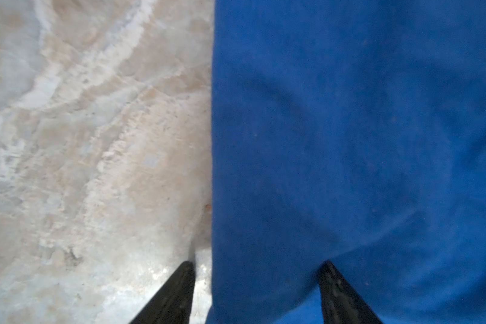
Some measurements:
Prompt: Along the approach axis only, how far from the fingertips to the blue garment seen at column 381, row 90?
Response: Around 2.5 cm

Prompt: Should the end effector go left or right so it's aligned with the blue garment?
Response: Right

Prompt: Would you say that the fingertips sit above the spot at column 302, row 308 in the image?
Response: Yes

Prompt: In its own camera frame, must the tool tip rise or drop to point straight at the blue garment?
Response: Up

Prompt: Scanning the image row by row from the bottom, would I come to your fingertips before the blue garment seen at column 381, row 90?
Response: Yes

